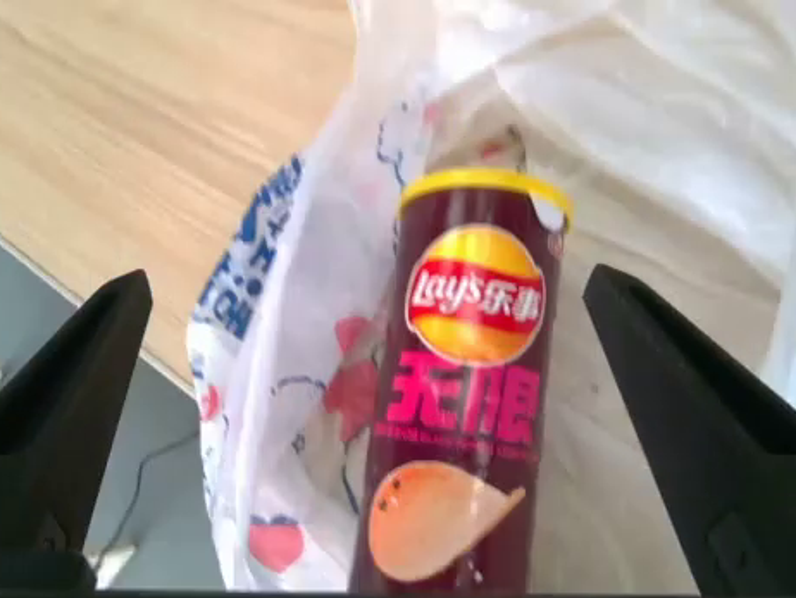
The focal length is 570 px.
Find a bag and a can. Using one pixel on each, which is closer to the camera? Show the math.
Bag: pixel (667, 105), depth ~ 22.0 cm
Can: pixel (457, 431), depth ~ 18.4 cm
Depths: 18.4 < 22.0
Closer to the camera: can
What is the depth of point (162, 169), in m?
0.34
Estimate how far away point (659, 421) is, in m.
0.10
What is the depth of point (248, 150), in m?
0.32
